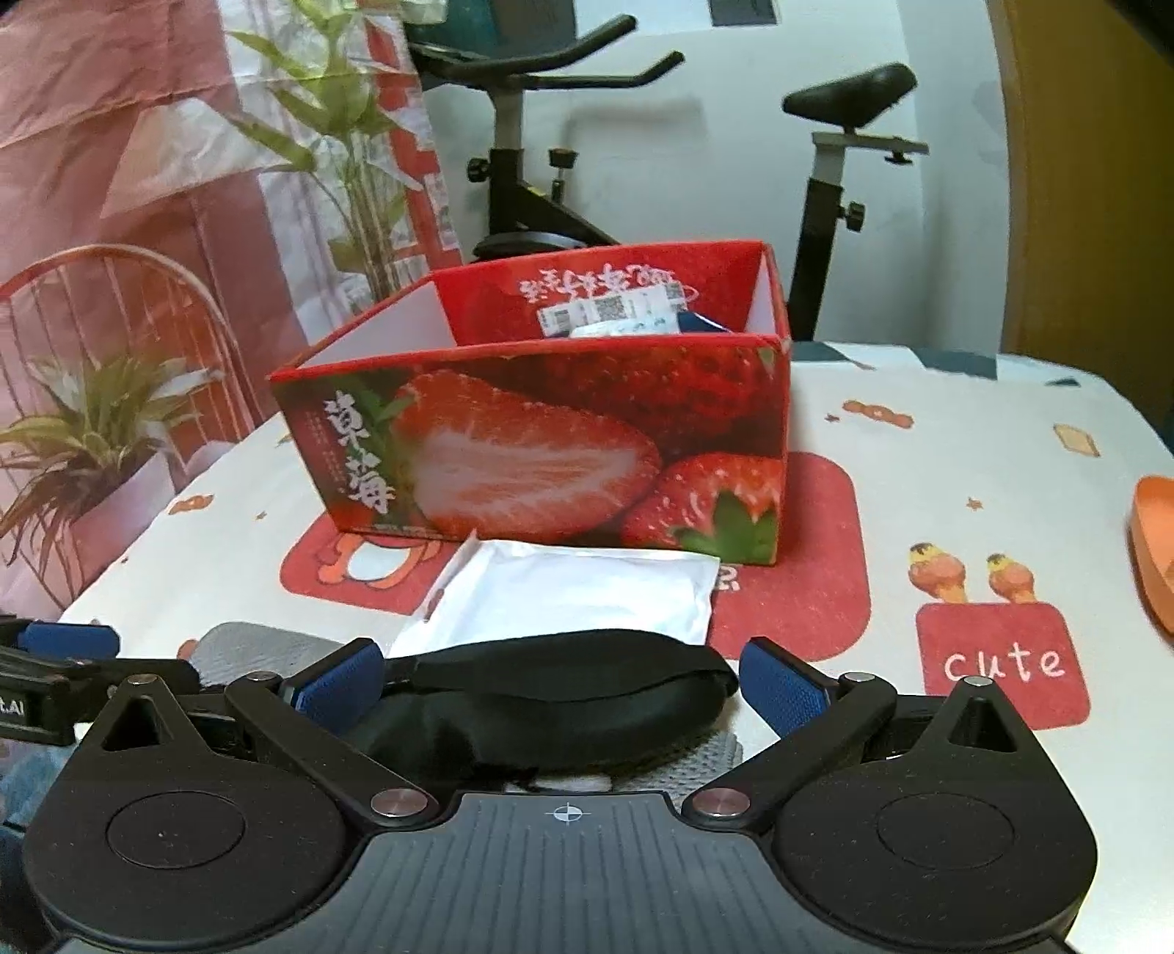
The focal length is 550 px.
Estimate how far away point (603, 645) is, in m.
0.219
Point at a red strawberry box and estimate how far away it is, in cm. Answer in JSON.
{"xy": [438, 415], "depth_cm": 28.4}
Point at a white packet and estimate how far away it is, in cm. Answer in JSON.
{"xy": [499, 588], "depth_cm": 29.3}
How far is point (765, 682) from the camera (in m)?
0.113
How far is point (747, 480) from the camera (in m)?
0.250
